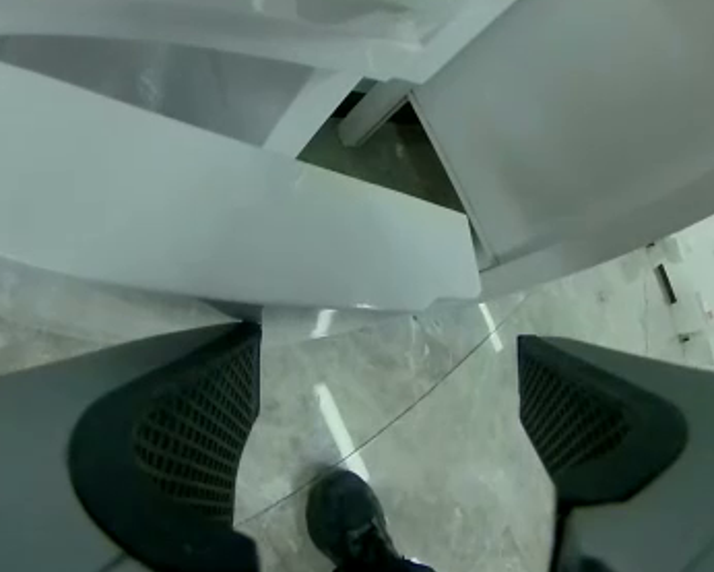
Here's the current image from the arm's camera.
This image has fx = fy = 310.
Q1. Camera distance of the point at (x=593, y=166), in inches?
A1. 12.7 inches

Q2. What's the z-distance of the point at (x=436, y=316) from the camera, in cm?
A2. 67.1 centimetres

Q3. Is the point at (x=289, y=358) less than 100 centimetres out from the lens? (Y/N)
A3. Y

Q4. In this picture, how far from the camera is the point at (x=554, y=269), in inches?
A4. 15.9 inches

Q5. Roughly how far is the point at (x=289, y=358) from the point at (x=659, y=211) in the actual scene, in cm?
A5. 54.3 centimetres

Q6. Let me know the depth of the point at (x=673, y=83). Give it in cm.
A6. 20.2 centimetres

